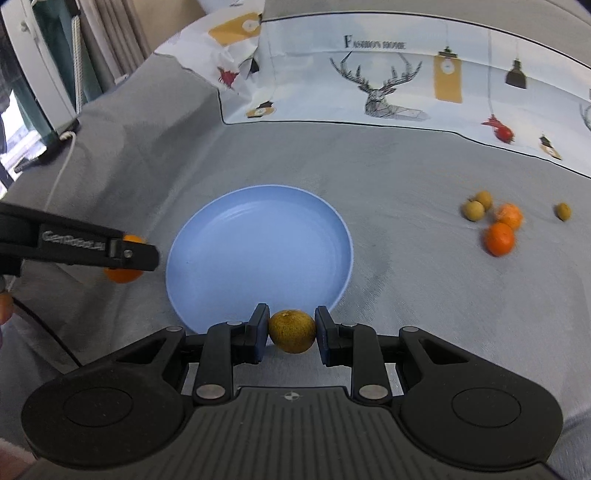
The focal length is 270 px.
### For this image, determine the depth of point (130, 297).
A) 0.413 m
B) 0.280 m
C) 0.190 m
B) 0.280 m

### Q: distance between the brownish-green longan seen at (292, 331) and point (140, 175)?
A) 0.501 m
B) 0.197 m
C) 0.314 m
C) 0.314 m

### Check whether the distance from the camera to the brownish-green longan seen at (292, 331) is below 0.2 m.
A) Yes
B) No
A) Yes

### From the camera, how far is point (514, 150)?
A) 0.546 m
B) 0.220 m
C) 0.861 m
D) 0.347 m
D) 0.347 m

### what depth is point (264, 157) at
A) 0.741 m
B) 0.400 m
B) 0.400 m

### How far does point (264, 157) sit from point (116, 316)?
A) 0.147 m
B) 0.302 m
B) 0.302 m

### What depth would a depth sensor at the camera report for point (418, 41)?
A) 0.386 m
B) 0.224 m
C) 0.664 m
A) 0.386 m

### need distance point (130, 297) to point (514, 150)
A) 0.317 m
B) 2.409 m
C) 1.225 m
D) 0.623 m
D) 0.623 m

